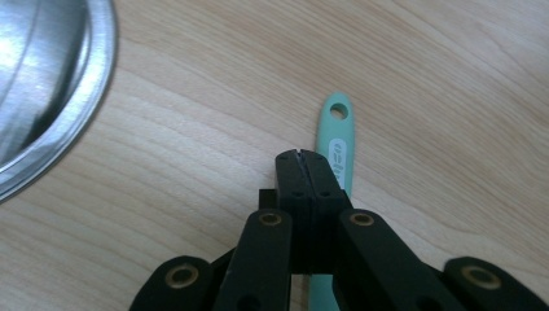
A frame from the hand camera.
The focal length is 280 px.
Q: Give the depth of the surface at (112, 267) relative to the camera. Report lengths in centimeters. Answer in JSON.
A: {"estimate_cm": 10.1}
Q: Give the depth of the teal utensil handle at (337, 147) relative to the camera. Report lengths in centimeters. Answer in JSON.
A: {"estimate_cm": 11.4}
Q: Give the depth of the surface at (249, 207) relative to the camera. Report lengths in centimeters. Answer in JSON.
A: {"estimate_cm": 11.0}
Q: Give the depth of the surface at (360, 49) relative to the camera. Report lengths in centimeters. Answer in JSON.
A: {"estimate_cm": 13.0}
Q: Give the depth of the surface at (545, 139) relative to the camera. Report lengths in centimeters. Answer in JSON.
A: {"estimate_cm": 12.7}
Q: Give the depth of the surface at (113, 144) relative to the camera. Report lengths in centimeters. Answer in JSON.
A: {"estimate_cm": 11.1}
